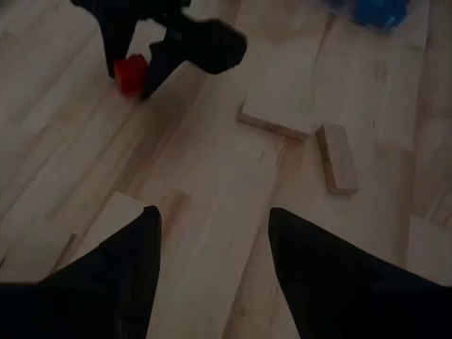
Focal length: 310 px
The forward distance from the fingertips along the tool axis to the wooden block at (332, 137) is 21.5 cm.
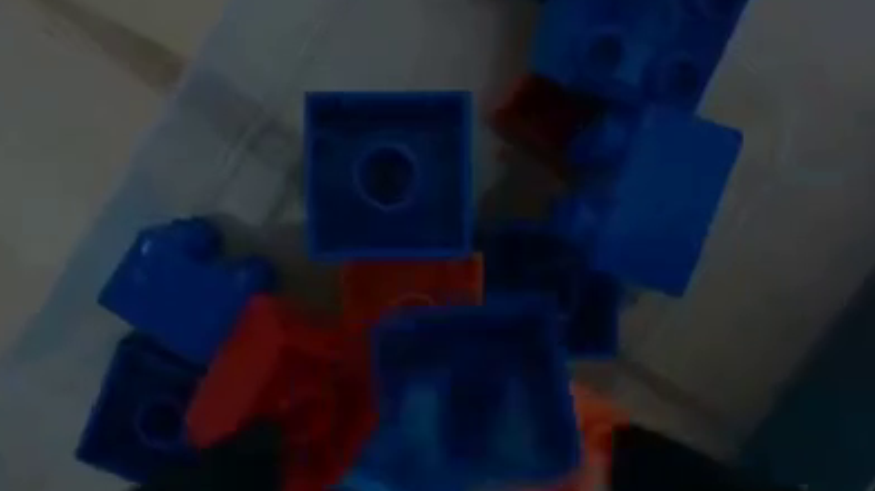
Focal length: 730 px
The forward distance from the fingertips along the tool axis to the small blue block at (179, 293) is 5.3 cm.
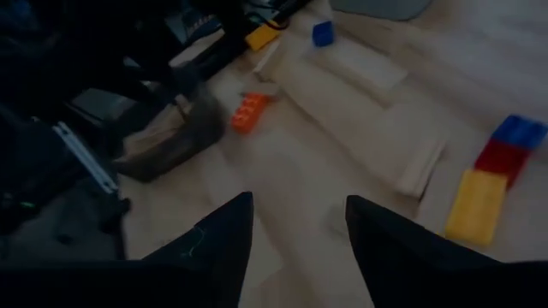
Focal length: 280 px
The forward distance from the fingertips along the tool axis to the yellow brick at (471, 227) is 10.0 cm.
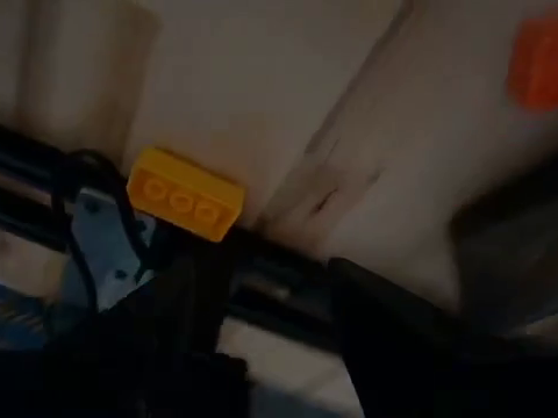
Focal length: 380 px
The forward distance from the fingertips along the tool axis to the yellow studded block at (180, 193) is 10.8 cm.
